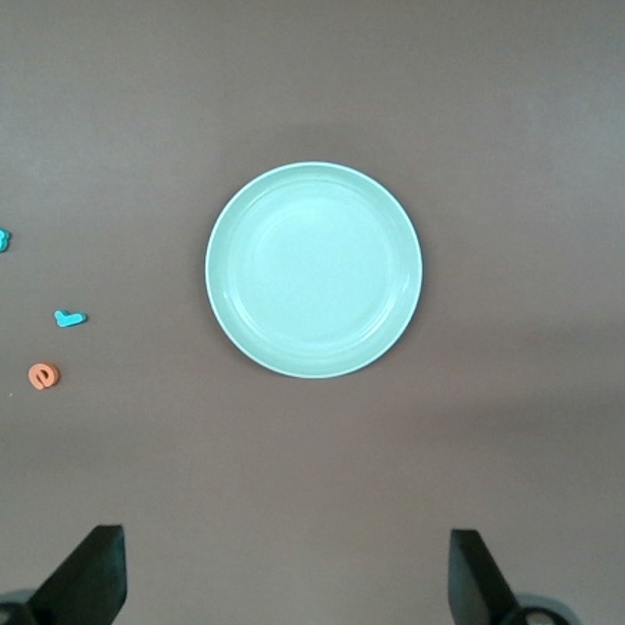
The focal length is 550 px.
My hand camera: how far up or down to the blue plate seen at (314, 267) from my aim? No need to be exact.
up 9 cm
Tell me whether the jaws would still fall short of the blue plate once pushed 90 cm along their axis. (yes/no)
no
